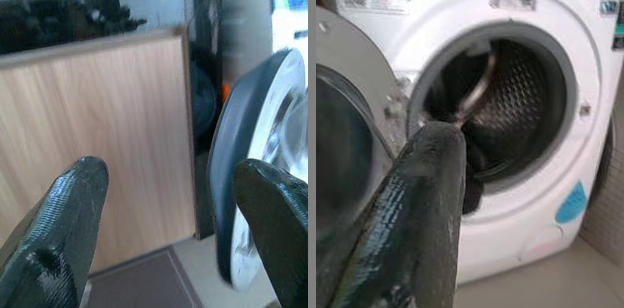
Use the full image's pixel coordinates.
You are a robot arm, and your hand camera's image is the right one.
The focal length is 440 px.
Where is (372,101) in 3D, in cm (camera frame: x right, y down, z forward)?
(-13.4, -7.3, 62.6)

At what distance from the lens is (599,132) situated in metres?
0.923

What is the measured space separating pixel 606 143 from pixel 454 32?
504 mm

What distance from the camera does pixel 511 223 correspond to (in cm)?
93.6

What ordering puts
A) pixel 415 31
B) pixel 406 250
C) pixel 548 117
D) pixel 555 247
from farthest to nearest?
pixel 555 247, pixel 548 117, pixel 415 31, pixel 406 250

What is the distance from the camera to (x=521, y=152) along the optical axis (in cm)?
92.8

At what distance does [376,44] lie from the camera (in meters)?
0.650

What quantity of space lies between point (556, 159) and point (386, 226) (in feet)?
2.874

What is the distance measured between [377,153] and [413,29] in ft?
0.649

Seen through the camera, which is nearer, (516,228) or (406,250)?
(406,250)

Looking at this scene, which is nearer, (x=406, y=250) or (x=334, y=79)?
(x=406, y=250)

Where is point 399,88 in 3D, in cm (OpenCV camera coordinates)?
(-10.3, -9.7, 66.0)

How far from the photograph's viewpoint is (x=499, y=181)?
2.928ft

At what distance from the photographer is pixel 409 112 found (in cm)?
72.8

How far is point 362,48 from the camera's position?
58.1 cm

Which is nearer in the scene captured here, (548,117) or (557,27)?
(557,27)

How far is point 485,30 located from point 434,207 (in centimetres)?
67.6

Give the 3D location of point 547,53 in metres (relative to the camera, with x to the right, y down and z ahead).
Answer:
(0.144, -0.187, 0.792)

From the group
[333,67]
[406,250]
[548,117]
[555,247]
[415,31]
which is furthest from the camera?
[555,247]

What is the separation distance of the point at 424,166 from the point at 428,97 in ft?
2.248

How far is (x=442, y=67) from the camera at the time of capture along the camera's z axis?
2.356 ft

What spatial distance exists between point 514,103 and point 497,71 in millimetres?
76

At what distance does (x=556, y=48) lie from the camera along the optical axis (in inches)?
30.91
